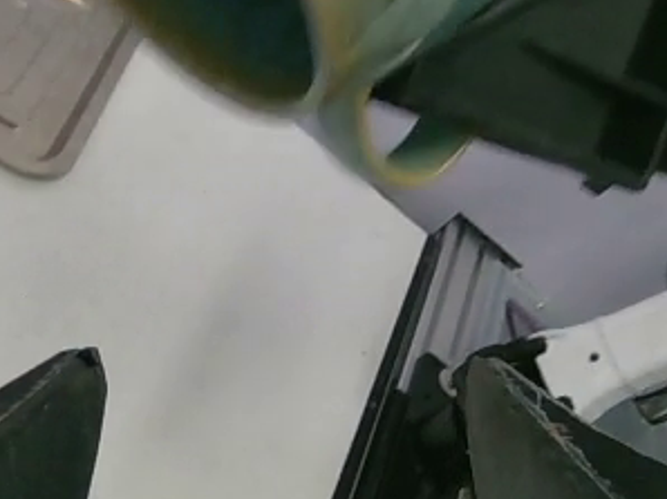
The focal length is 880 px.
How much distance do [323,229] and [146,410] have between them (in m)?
0.277

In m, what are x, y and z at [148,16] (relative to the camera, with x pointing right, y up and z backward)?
(-0.040, 0.050, -0.190)

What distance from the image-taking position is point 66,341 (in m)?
0.580

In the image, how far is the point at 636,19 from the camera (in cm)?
22.8

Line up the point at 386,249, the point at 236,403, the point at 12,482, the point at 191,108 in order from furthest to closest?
the point at 386,249 → the point at 191,108 → the point at 236,403 → the point at 12,482

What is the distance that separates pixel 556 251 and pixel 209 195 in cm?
39.5

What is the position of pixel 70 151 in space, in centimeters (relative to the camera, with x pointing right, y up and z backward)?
(-20.2, 7.5, -67.1)

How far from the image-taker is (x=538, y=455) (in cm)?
10.1

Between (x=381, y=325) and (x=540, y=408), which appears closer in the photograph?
(x=540, y=408)

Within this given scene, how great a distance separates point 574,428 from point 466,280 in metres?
0.791

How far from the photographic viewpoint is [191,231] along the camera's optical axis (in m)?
0.705

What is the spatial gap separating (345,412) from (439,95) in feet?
1.734

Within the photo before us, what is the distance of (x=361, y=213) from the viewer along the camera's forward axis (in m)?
0.854

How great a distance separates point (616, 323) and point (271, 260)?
0.934 feet

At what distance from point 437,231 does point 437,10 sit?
77.9 centimetres

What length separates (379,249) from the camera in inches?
33.06

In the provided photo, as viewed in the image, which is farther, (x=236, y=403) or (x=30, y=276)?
(x=236, y=403)

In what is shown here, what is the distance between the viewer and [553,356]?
61.3 cm

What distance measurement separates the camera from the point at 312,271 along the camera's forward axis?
766 millimetres

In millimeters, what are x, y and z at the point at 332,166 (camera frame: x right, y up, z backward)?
(-1, 81, -868)

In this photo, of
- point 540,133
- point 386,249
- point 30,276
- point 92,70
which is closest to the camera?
point 540,133

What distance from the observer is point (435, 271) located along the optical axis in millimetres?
868
